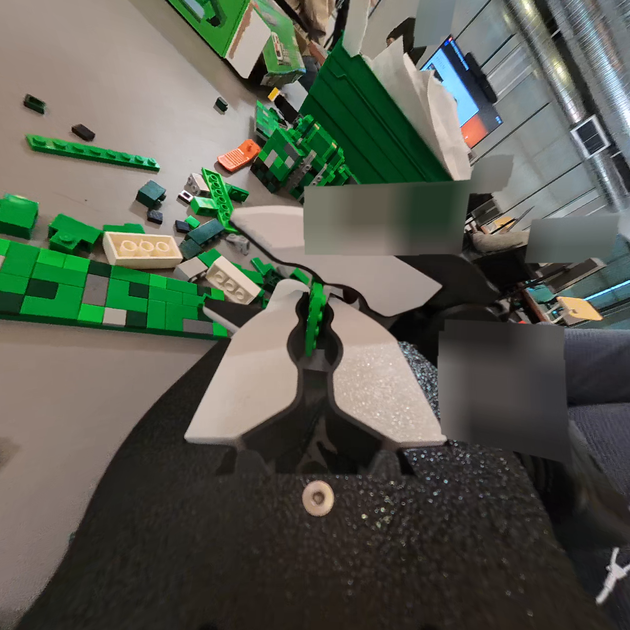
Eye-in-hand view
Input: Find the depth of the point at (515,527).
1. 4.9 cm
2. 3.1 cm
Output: 1. 4.9 cm
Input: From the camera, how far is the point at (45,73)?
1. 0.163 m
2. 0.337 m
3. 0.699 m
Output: 1. 0.163 m
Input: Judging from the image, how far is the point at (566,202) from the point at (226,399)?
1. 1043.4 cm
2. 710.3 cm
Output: 2. 710.3 cm
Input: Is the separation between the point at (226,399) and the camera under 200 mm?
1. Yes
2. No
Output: 1. Yes
